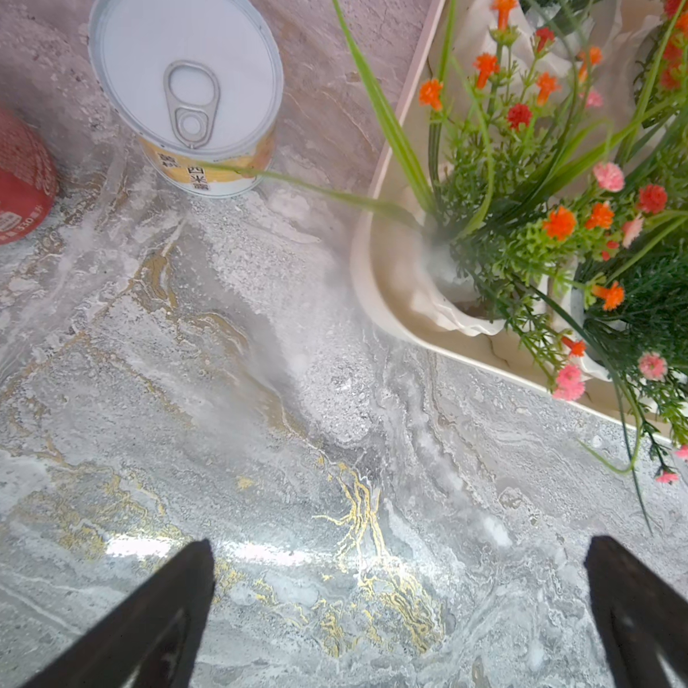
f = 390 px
> quick check: the pull-tab corn tin at (x=190, y=95) left or right of the tool tip
Left
> Find the gripper-frame vertical offset from the pointing axis to the pull-tab corn tin at (x=190, y=95). No need to be exact.
Up by 100 mm
> Along the gripper's axis, how far is the pull-tab corn tin at (x=190, y=95) ahead of the jaws? No need to be exact.
About 132 mm
